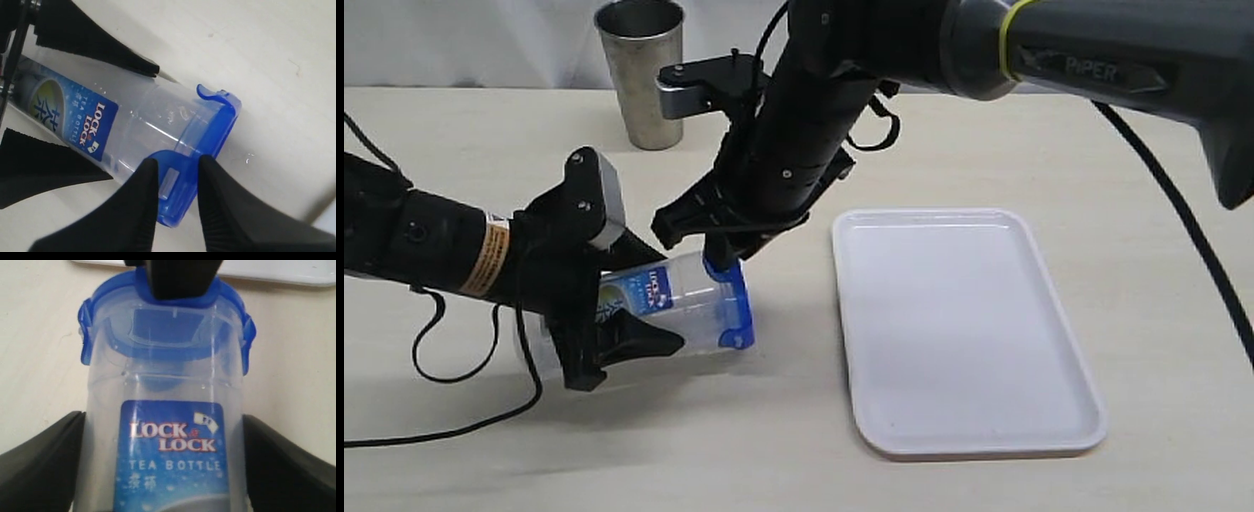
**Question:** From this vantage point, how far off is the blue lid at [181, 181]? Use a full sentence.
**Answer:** Judging by eye, the blue lid at [181, 181] is 12.0 centimeters from the camera.

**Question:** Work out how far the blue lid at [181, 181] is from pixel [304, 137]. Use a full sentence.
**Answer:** In the real scene, the blue lid at [181, 181] and pixel [304, 137] are separated by 11.7 centimeters, point to point.

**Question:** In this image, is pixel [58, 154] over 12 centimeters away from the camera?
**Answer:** yes

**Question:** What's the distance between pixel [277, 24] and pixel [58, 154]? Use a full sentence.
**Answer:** The distance of pixel [277, 24] from pixel [58, 154] is about 17.4 centimeters.

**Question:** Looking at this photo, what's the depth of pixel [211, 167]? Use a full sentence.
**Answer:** The estimated depth of pixel [211, 167] from the camera is 10.1 centimeters.

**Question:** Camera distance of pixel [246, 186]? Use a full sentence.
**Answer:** From the lens, pixel [246, 186] is about 19.9 centimeters away.

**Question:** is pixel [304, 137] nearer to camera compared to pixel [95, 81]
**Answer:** no

